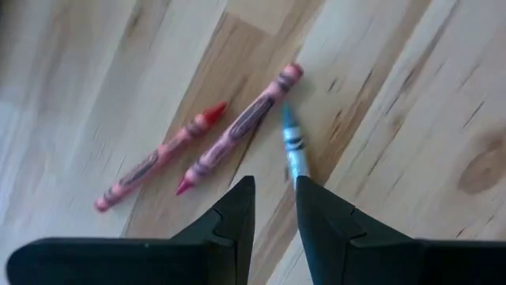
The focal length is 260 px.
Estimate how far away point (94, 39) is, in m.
0.137
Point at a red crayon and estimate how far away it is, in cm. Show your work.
Position in the image: (288, 77)
Edges: (177, 194), (299, 65)
Size in the image = sqrt((299 - 177)**2 + (194 - 65)**2) = 178 px
Real size ~ 9.3 cm
Depth = focal length * real size / size in the image = 260 * 9.3 / 178 = 13.6 cm
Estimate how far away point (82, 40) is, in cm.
13.7
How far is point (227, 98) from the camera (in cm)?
13.4
